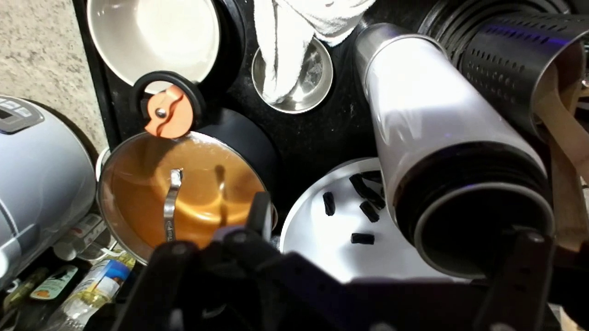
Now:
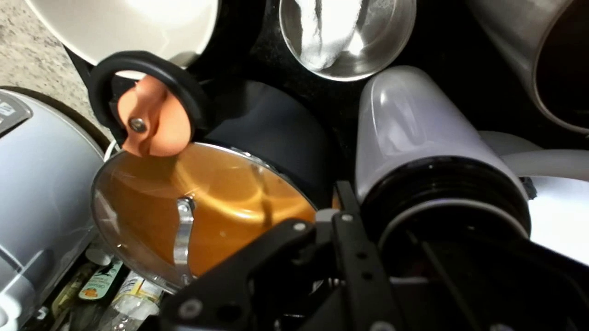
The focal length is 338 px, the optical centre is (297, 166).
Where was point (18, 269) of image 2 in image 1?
[14, 234]
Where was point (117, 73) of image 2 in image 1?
[149, 85]
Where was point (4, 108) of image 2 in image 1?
[23, 111]
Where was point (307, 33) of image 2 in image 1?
[267, 78]
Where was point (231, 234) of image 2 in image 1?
[194, 230]
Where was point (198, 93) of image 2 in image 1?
[201, 99]
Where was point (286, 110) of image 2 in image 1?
[249, 128]
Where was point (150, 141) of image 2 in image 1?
[163, 126]
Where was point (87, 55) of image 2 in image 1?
[123, 75]
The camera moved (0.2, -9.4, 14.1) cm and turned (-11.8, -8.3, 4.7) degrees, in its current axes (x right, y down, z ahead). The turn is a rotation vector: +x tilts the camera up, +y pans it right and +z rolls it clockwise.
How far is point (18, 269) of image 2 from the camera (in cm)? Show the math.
Same point in image 1: (14, 234)
Lens distortion: small
Without the rotation = (14, 234) rotated by (11.8, 8.3, -4.7) degrees = (97, 179)
Shift in y = 179 − 269 = -90 px
Pixels from centre = 179 − 166 = 13 px
Depth = (focal length × move down − pixels from centre × move ahead) / shift = (338 × (-9.4) − 13 × 14.1) / (-90) = (-3177.2 − 183.3) / (-90) = -3360.5 / (-90) = 37.3 cm
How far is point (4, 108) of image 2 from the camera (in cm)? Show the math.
Same point in image 1: (23, 111)
Lens distortion: small
Without the rotation = (23, 111) rotated by (11.8, 8.3, -4.7) degrees = (80, 66)
Shift in x = 80 − 4 = 76 px
Pixels from centre = 80 − 297 = -217 px
Depth = (focal length × move right − pixels from centre × move ahead) / shift = (338 × 0.2 − (-217) × 14.1) / 76 = (67.6 − (-3059.7)) / 76 = 3127.3 / 76 = 41.1 cm
